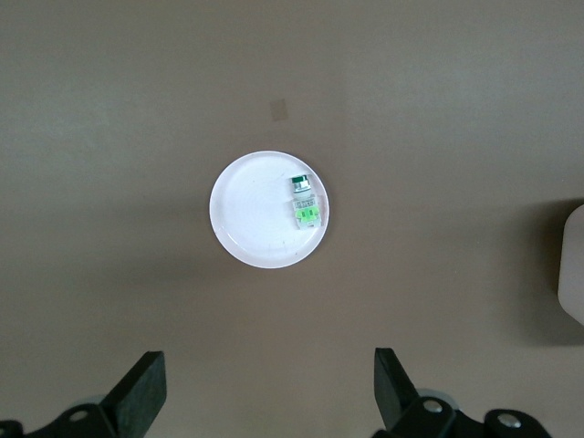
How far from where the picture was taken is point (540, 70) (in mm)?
510

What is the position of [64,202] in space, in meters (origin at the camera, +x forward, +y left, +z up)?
(0.567, 0.373, 0.034)

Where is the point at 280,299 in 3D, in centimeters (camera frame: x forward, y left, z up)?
(59.7, 2.4, -12.9)

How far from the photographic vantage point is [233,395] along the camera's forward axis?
2.098ft

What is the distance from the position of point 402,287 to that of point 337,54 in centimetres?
38.0

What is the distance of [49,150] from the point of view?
0.549 meters

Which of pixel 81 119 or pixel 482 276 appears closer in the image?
pixel 81 119

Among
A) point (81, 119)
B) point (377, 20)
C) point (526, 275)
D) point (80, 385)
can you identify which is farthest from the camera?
point (80, 385)

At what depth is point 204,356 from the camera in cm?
62.3

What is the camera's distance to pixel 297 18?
502mm

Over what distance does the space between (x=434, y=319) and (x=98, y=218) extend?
1.918 ft

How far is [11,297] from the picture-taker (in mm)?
606

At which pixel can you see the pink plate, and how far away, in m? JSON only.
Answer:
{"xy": [245, 213], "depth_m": 0.565}

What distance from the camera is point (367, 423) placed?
64.7 centimetres

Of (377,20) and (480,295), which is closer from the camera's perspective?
(377,20)

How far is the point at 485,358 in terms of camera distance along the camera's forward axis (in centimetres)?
61.3

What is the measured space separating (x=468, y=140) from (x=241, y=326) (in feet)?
1.555

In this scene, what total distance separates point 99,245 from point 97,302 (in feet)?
0.343
